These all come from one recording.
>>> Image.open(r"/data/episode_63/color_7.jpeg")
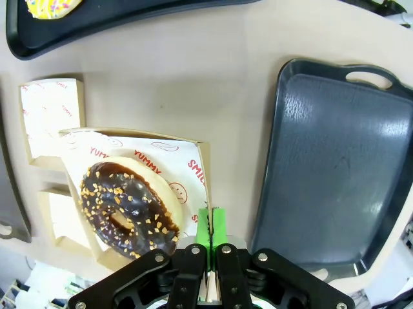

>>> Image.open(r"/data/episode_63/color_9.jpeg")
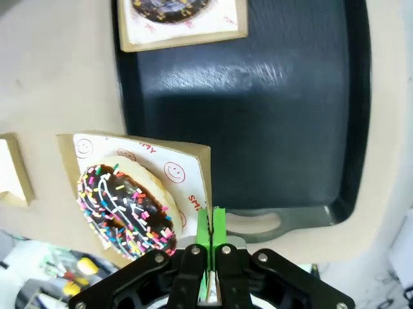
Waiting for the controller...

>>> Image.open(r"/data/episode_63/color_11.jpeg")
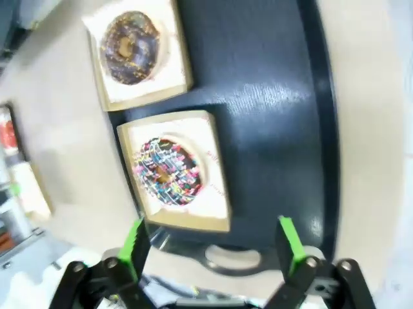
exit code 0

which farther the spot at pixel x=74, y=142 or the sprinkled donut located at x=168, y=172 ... The spot at pixel x=74, y=142.
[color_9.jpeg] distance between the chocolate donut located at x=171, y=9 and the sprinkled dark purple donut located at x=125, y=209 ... 190mm.
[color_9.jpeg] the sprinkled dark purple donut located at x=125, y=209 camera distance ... 143mm.
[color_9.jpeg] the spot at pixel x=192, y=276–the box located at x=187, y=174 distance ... 74mm.
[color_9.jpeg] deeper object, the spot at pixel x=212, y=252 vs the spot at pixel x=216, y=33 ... The spot at pixel x=216, y=33.
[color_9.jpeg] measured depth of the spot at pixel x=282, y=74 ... 240mm.
